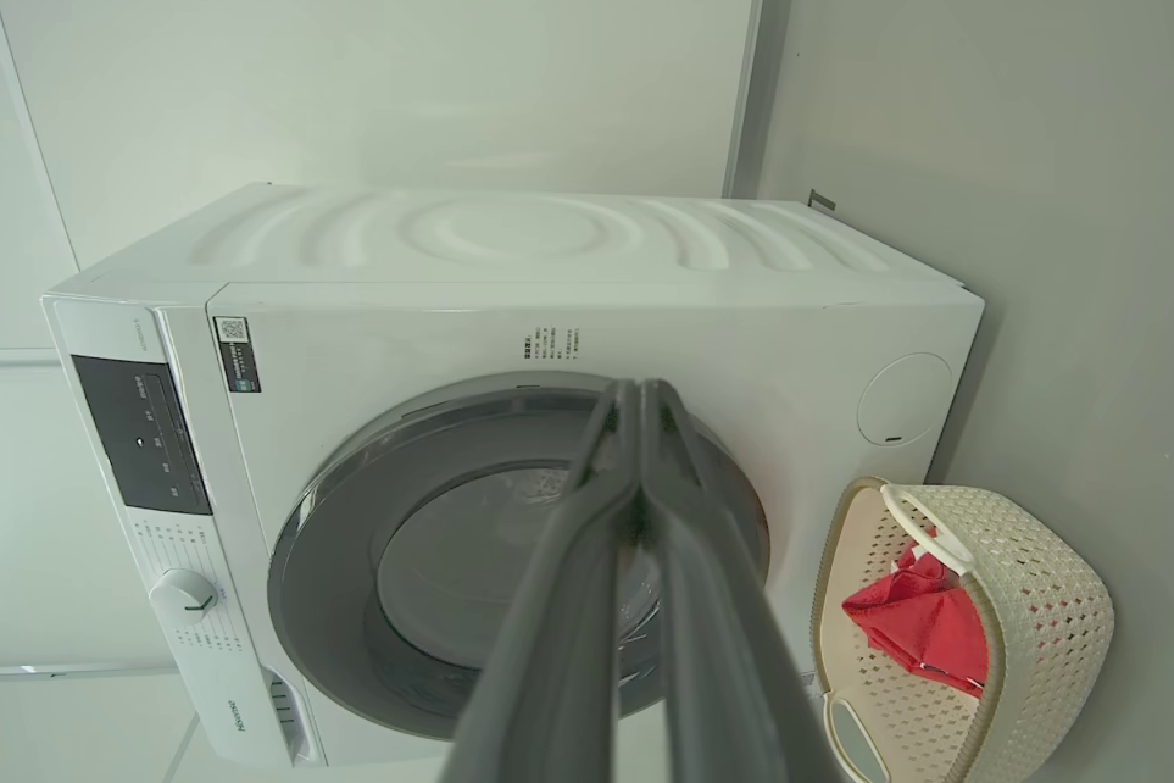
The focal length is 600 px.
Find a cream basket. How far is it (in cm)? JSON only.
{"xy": [1039, 625], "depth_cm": 42.7}
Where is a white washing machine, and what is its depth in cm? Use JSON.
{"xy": [521, 259], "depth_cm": 56.6}
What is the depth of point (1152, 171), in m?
0.39
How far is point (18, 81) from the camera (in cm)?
82.2
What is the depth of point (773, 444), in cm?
56.3
